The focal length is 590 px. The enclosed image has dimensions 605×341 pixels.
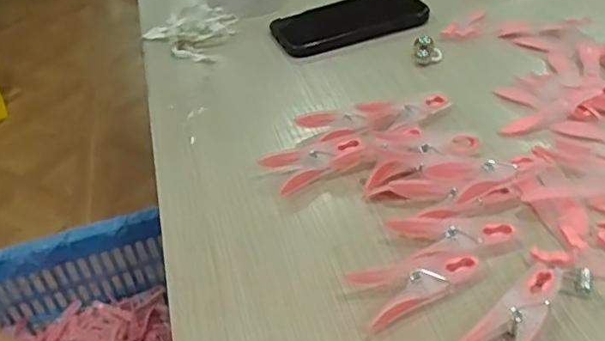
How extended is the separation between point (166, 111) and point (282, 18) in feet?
0.615

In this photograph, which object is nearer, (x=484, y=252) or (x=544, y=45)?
(x=484, y=252)

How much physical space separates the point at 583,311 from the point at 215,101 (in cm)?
33.2

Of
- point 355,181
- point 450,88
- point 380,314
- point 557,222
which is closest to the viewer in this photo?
point 380,314

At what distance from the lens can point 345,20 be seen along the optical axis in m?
0.567

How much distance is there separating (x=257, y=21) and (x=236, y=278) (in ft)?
1.067

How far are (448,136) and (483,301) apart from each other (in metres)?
0.134

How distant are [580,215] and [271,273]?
19.2 centimetres

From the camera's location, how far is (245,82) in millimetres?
524

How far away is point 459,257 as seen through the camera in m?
0.332

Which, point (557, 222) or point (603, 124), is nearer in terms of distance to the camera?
point (557, 222)

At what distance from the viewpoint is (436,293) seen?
31.8cm

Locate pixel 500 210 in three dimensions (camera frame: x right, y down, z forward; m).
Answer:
(0.125, 0.025, 0.368)

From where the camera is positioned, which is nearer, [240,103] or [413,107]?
[413,107]

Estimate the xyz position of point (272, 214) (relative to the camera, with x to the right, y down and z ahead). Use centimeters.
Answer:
(-2.0, 2.9, 38.5)

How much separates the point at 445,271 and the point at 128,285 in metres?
0.699

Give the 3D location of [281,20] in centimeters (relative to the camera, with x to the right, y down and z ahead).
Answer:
(-2.1, -15.1, 58.7)

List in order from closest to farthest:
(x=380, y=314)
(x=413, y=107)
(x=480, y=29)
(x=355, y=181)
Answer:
(x=380, y=314), (x=355, y=181), (x=413, y=107), (x=480, y=29)

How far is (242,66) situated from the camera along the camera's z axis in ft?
1.773

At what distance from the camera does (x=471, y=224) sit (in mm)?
348

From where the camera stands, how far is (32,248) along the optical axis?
822 mm

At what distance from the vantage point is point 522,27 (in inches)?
21.62

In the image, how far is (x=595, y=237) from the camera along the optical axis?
340mm
